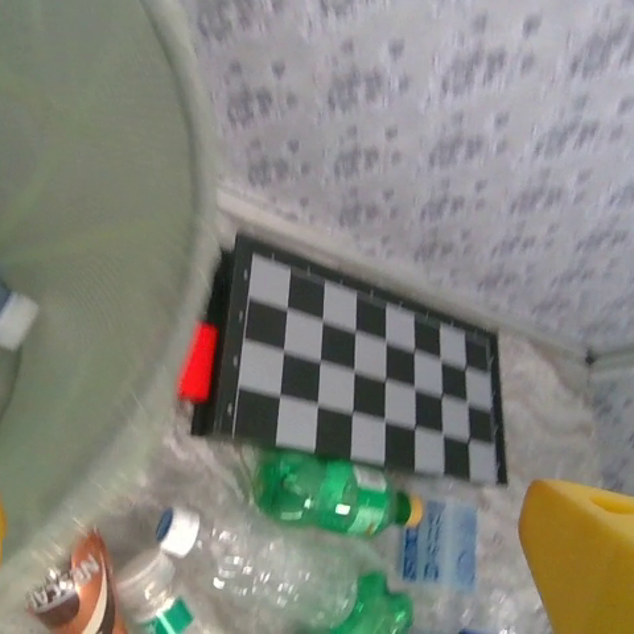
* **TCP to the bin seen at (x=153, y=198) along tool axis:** 0.108 m
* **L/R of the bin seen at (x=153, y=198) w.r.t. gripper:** left
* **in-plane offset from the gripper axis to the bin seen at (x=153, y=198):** 0.036 m left, then 0.032 m up
